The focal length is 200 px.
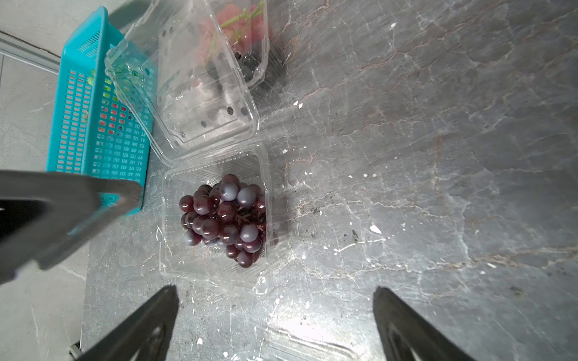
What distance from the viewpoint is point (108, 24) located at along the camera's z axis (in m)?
0.31

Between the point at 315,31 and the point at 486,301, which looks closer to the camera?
the point at 486,301

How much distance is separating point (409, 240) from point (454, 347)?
12.1 centimetres

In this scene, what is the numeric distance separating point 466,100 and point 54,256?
1.046ft

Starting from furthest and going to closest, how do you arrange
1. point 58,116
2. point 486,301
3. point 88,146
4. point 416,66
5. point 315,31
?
1. point 58,116
2. point 88,146
3. point 315,31
4. point 416,66
5. point 486,301

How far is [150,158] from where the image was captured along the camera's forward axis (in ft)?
1.32

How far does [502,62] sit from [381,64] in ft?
0.27

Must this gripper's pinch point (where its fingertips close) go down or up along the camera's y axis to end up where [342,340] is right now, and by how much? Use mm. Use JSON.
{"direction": "down", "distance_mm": 90}

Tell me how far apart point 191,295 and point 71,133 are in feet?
1.48

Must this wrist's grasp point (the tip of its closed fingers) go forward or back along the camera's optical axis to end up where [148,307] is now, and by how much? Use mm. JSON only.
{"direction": "back", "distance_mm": 23}

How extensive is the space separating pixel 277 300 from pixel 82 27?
0.55 m

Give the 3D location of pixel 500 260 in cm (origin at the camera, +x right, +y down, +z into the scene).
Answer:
(15.5, 5.1, 14.1)

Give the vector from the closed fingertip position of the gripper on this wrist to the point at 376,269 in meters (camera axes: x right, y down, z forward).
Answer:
(0.087, 0.023, 0.085)

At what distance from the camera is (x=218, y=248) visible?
286 mm

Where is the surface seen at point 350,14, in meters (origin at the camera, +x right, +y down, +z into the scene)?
(0.075, -0.162, 0.211)

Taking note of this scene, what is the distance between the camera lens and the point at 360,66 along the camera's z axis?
20.2 cm

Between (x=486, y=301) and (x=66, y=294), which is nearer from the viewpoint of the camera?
(x=486, y=301)

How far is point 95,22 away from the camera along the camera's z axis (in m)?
0.34

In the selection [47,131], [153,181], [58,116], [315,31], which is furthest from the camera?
[47,131]

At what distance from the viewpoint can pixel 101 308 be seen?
47.1 centimetres

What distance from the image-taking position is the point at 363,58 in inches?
7.89

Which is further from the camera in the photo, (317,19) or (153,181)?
(153,181)

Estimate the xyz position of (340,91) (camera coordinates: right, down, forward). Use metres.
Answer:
(0.065, -0.087, 0.211)

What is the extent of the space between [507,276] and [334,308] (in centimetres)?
13.0

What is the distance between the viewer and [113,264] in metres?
0.46

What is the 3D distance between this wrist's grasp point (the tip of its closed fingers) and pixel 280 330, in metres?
0.17

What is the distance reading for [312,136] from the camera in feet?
0.73
